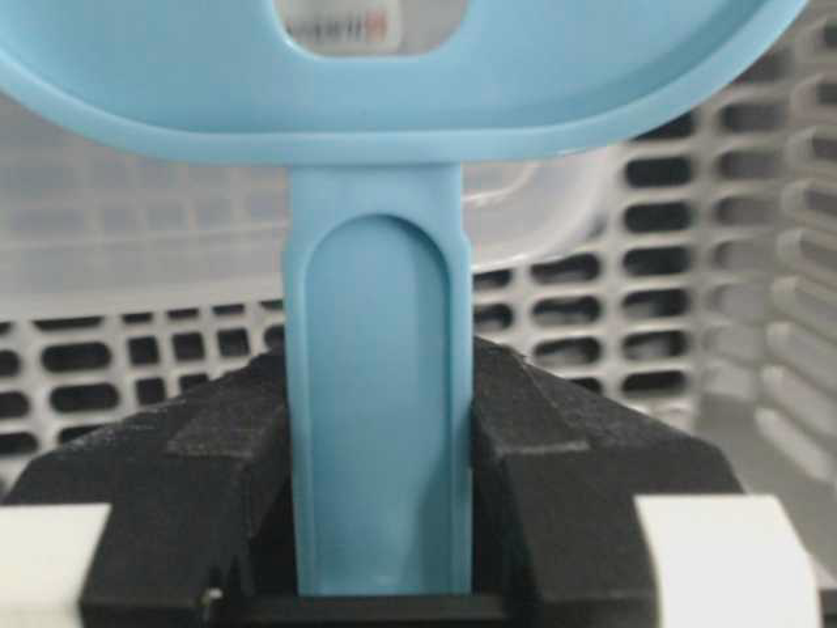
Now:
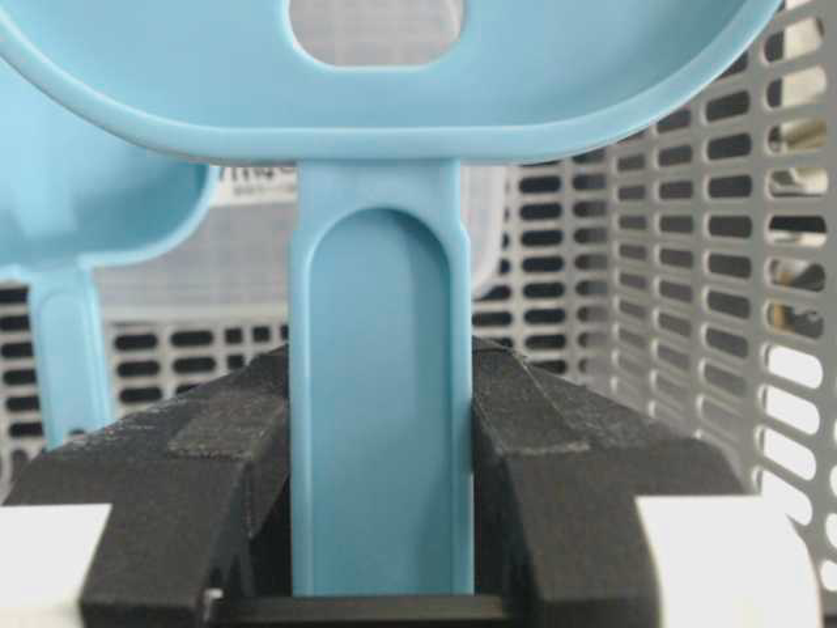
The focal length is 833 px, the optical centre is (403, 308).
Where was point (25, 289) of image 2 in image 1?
out of view
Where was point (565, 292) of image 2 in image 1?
[692, 220]
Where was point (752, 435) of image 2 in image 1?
out of view
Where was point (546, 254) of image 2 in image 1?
[661, 155]
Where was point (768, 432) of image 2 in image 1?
out of view
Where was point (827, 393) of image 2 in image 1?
out of view
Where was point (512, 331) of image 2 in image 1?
[600, 288]
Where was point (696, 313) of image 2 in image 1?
out of view
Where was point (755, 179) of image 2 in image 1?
out of view
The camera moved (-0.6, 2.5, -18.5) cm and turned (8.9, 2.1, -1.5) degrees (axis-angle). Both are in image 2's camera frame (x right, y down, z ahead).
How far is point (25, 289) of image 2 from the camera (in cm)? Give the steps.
In image 1: out of view, so can't triangulate
Depth by eye ≈ 43.8 cm
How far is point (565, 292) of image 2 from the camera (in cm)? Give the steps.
In image 1: (692, 220)
Lens distortion: small
Without the rotation = (692, 220) rotated by (-8.9, -2.1, 1.5) degrees = (658, 357)
Disparity in x = 658 - 565 = 93 px
Pixels from centre = 658 - 403 = 255 px
Depth = (focal length * move right - pixels from centre * move ahead) / disparity = (833 * (-0.6) - 255 * (-18.5)) / 93 = (-499.8 - (-4717.5)) / 93 = 4217.7 / 93 = 45.4 cm
